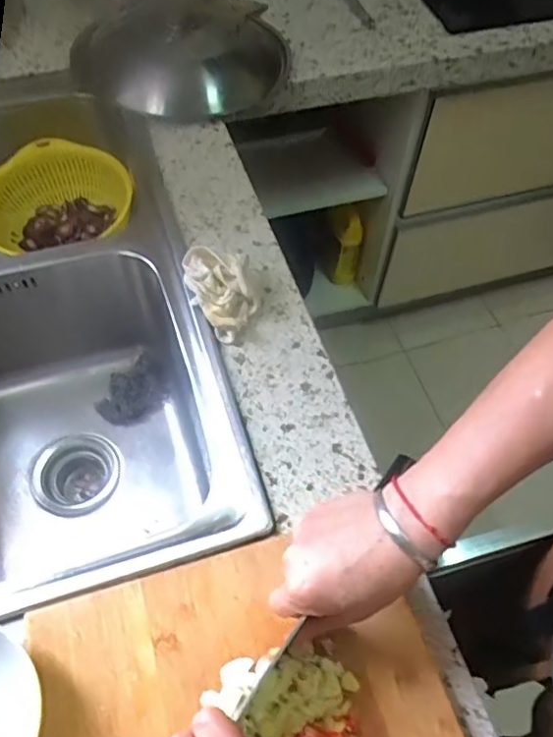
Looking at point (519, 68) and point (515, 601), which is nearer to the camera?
point (515, 601)

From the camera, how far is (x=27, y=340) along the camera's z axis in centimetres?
81.8

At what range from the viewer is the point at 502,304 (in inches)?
66.75

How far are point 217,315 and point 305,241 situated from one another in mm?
851

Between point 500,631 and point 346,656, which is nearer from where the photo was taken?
point 346,656

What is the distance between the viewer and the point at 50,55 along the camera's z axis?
2.929ft

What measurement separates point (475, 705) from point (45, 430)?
608 mm

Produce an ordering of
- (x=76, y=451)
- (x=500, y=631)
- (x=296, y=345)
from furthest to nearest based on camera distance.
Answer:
(x=76, y=451) > (x=296, y=345) > (x=500, y=631)

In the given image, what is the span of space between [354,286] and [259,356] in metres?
0.95

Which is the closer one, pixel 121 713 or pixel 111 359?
pixel 121 713

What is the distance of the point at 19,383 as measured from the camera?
2.676ft

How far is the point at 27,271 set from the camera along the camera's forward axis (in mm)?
684

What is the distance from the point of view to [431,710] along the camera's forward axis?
0.42 metres

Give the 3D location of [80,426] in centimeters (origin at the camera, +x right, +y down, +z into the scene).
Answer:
(-26.8, 8.0, 79.2)

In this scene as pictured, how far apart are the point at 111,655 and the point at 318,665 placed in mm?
156

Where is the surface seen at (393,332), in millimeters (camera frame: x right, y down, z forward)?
(329, -101, 1637)

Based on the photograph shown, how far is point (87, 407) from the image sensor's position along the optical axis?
0.80m

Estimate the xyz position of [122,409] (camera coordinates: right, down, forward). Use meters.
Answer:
(-0.210, 0.056, 0.788)

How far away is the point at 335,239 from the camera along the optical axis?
1400mm

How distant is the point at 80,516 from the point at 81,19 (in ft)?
2.51

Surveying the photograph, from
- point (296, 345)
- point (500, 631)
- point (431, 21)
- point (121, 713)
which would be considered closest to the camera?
point (121, 713)

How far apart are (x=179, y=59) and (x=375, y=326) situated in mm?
941

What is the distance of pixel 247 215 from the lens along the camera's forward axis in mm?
714
